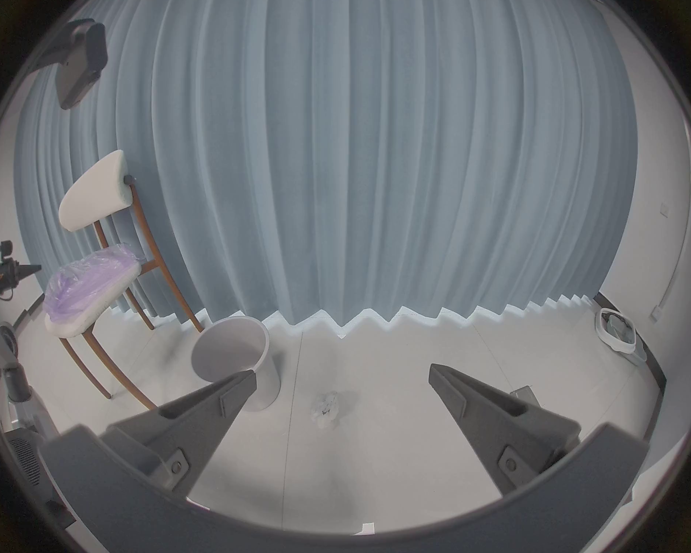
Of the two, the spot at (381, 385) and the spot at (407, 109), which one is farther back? the spot at (381, 385)
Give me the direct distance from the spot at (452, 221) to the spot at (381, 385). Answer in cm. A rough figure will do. 58 centimeters
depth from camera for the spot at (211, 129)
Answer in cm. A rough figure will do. 38 centimeters
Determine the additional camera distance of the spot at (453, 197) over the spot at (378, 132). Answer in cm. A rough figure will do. 9 centimeters
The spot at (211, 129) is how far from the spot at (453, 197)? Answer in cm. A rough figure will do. 75 centimeters
